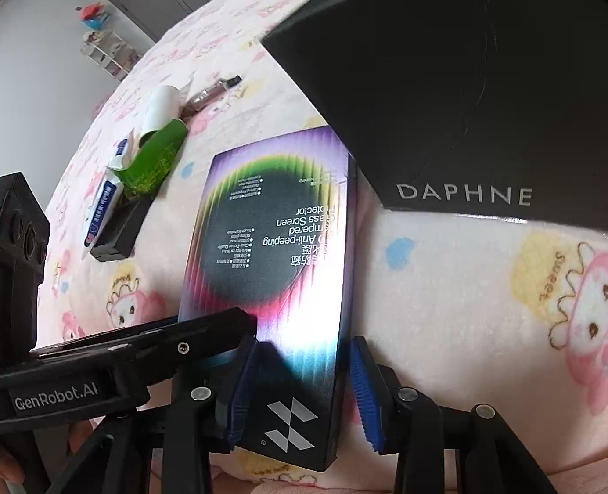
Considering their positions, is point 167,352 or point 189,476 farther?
point 167,352

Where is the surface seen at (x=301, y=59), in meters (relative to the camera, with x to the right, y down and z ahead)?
(-0.001, -0.068, 0.080)

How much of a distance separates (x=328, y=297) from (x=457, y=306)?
60 millimetres

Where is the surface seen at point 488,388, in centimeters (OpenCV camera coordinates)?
(8.0, 5.8, 8.4)

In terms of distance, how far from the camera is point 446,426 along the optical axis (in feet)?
0.196

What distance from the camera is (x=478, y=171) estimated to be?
0.097 metres

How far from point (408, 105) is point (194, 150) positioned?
212 mm

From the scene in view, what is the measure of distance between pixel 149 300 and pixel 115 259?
8.8cm

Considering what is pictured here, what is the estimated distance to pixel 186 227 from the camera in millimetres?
192

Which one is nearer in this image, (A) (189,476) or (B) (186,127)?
(A) (189,476)

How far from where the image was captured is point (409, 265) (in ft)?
0.415

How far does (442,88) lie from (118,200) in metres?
0.313

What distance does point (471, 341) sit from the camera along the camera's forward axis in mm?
97

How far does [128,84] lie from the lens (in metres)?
0.713

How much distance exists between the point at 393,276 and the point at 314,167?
0.236 ft

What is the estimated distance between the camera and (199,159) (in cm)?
22.4

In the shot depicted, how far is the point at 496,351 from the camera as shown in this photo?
8.9cm

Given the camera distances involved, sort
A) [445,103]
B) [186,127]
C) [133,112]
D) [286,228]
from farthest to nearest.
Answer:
[133,112]
[186,127]
[286,228]
[445,103]

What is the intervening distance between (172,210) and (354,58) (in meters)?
0.191

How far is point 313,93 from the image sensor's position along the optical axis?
0.312 feet

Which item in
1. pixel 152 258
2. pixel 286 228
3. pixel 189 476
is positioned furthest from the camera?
pixel 152 258

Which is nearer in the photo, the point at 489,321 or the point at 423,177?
the point at 489,321

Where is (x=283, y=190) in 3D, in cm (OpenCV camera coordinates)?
(-1.1, -3.1, 14.8)
